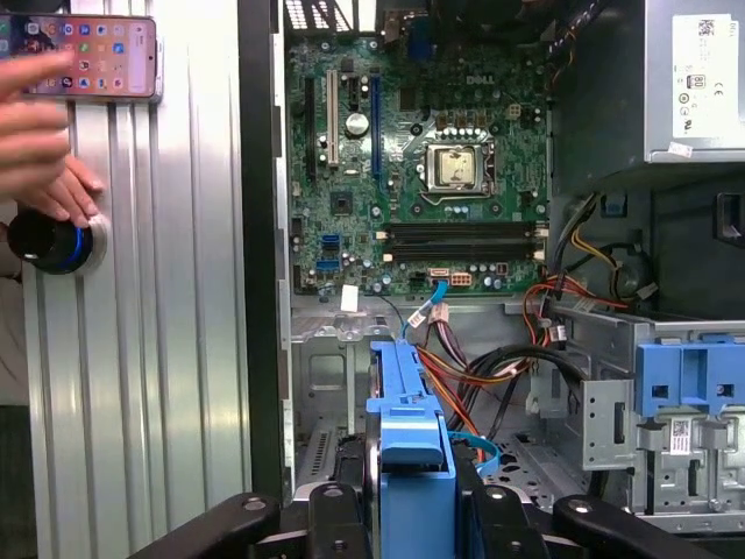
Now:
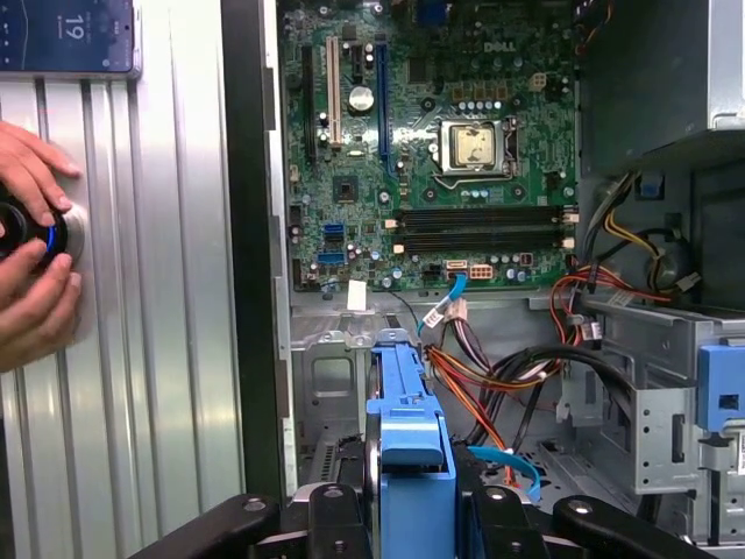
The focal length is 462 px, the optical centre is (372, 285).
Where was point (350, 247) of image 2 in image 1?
[345, 255]
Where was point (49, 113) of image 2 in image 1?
[78, 131]
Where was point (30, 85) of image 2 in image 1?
[63, 106]
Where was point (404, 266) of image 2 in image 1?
[393, 273]
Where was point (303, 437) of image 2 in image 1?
[299, 426]
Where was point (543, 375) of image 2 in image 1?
[513, 372]
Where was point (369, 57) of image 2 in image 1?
[364, 88]
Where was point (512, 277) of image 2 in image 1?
[489, 285]
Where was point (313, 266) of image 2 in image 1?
[312, 271]
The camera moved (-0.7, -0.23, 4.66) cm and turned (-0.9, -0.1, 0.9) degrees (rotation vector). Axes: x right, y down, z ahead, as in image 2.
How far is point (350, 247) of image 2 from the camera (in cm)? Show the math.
In image 1: (345, 255)
Lens distortion: small
With the camera's turn undone = (345, 255) rotated by (0.9, 0.1, -0.9) degrees = (345, 248)
Parallax in x = 345 - 350 = -5 px, too small to triangulate
Estimated depth ≈ 39.0 cm
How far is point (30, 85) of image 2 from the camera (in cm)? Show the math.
In image 1: (63, 106)
Lens distortion: small
With the camera's turn undone = (63, 106) rotated by (0.9, 0.1, -0.9) degrees = (59, 103)
Parallax in x = 59 - 30 = 29 px
Pixels from centre = 59 - 372 = -313 px
Depth = (focal length × move right - pixels from centre × move ahead) / parallax = (462 × (-0.7) - (-313) × 4.66) / 29 = (-323.4 - (-1458.58)) / 29 = 1135.18 / 29 = 39.1 cm
